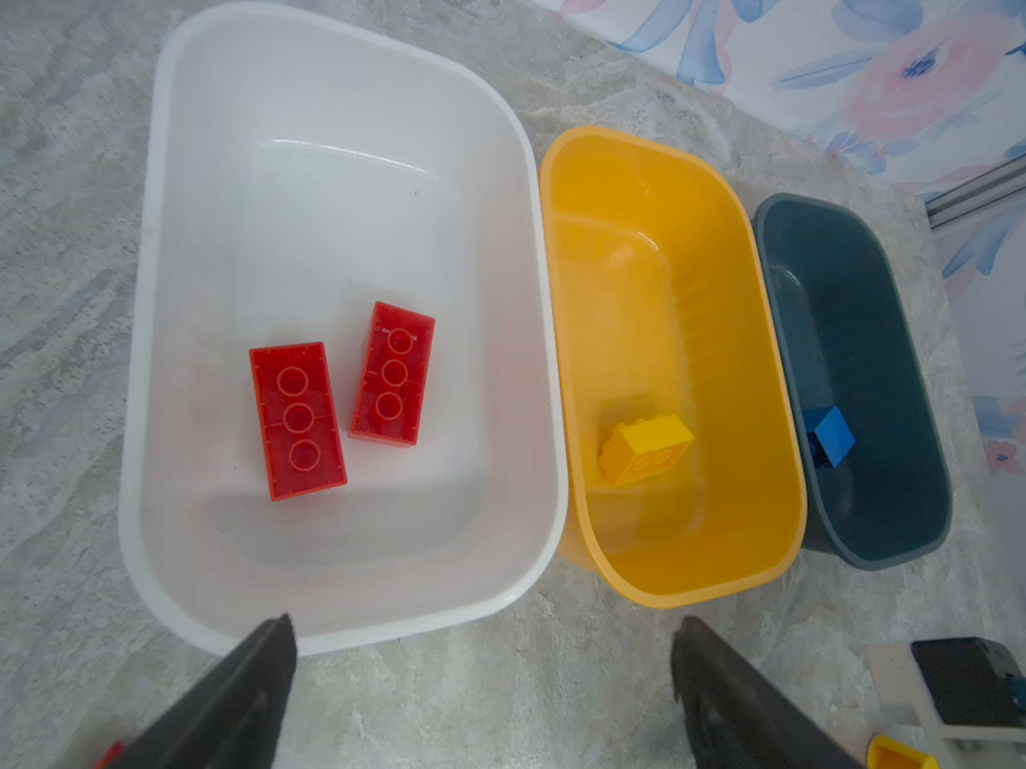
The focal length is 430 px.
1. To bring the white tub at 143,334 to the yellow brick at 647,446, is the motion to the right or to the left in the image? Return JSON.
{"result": "right"}
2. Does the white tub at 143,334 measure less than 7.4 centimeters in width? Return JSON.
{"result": false}
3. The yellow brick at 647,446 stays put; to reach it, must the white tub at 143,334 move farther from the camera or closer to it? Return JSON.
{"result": "farther"}
